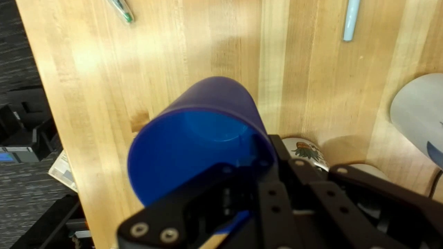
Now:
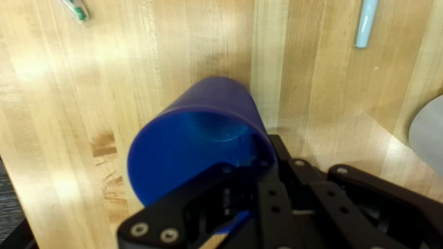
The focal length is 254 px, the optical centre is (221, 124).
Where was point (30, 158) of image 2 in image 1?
[82, 134]
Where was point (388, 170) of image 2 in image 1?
[375, 145]
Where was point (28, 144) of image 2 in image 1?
[81, 121]
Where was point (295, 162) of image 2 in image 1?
on the gripper
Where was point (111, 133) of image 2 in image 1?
[147, 113]
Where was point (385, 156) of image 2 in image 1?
[371, 132]
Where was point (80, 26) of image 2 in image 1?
[127, 27]
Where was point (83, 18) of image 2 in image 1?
[130, 20]
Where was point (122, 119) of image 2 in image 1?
[156, 101]
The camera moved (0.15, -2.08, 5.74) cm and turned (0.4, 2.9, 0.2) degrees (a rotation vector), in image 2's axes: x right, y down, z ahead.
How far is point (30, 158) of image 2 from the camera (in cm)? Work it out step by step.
Match in image 1: (82, 134)
Lens distortion: small
Without the rotation = (82, 134) rotated by (-0.4, -2.9, -0.2) degrees = (65, 137)
Parallax in x = 65 - 30 = 35 px
Pixels from centre = 65 - 221 = -156 px
Depth = (focal length * move right - pixels from centre * move ahead) / parallax = (254 * 0.15 - (-156) * 5.74) / 35 = (38.1 - (-895.44)) / 35 = 933.54 / 35 = 26.7 cm
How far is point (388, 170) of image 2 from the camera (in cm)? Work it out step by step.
Match in image 1: (375, 145)
Lens distortion: small
Without the rotation = (375, 145) rotated by (-0.4, -2.9, -0.2) degrees = (358, 146)
Parallax in x = 358 - 388 = -30 px
Pixels from centre = 358 - 221 = 137 px
Depth = (focal length * move right - pixels from centre * move ahead) / parallax = (254 * 0.15 - 137 * 5.74) / (-30) = (38.1 - 786.38) / (-30) = -748.28 / (-30) = 24.9 cm
